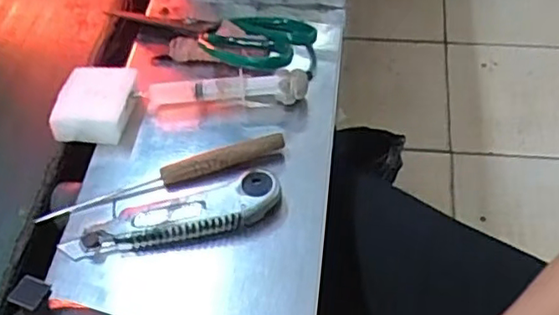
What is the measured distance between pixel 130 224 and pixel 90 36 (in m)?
0.282

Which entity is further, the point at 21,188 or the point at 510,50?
the point at 510,50

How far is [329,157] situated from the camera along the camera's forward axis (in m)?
0.530

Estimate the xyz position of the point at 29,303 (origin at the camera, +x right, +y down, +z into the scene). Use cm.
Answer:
(-15.5, 9.1, 38.9)

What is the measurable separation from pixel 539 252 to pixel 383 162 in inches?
24.73

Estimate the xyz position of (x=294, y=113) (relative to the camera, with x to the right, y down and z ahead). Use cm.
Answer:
(1.3, -3.8, 54.8)

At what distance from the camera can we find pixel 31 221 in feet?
1.670

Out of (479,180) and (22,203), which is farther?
(479,180)

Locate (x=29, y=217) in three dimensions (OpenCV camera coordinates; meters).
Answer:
(-0.203, 0.049, 0.514)

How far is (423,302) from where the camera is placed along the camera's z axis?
1.881 feet

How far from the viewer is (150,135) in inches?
21.62

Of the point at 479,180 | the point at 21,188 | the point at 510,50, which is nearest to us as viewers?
the point at 21,188

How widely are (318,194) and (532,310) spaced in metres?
0.217

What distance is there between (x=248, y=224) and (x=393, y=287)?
0.182 meters

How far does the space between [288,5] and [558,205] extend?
103.8 cm

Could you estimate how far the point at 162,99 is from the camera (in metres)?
0.539

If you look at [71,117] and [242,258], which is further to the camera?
[71,117]

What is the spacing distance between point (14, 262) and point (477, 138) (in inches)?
49.73

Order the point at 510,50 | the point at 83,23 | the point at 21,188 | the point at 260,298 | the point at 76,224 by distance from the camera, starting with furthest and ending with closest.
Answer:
the point at 510,50 > the point at 83,23 > the point at 21,188 > the point at 76,224 > the point at 260,298

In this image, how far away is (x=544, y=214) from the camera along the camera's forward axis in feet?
4.585

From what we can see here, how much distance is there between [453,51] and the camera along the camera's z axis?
1.768m

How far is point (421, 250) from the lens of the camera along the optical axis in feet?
1.846

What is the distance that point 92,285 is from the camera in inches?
17.70
